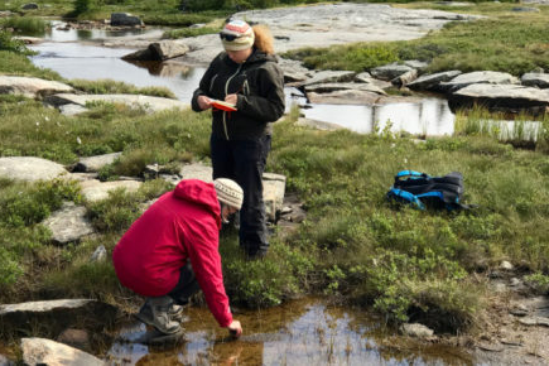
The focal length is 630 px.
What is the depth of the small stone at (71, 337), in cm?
540.6
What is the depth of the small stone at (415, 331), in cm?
549.6
